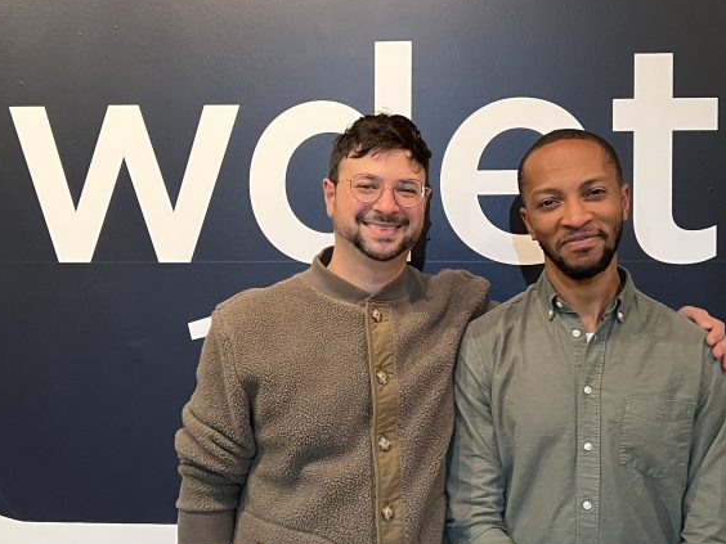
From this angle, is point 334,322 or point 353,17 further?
point 353,17

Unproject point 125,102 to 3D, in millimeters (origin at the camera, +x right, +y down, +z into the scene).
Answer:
(-540, -386, 1810)

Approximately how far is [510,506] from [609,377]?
26 centimetres

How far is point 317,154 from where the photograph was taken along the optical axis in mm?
1812

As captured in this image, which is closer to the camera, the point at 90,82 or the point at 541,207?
the point at 541,207

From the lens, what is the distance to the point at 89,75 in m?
1.81

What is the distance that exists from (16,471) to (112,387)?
311 mm

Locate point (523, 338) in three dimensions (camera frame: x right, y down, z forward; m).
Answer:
(0.27, 0.11, 1.38)

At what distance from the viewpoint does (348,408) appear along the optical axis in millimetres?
1349

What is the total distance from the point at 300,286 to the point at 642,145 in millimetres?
858

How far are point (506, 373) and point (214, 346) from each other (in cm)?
49

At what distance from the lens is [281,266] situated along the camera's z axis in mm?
1830

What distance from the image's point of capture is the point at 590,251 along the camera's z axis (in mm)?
1312

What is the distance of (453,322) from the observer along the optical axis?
56.9 inches

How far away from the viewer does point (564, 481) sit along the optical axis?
132cm

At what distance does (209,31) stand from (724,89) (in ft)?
3.71

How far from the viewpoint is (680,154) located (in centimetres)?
179

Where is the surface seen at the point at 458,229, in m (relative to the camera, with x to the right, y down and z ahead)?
(0.21, -0.09, 1.81)

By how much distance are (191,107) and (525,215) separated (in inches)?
32.5

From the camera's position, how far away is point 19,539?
189 centimetres

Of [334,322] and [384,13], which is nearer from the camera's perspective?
[334,322]
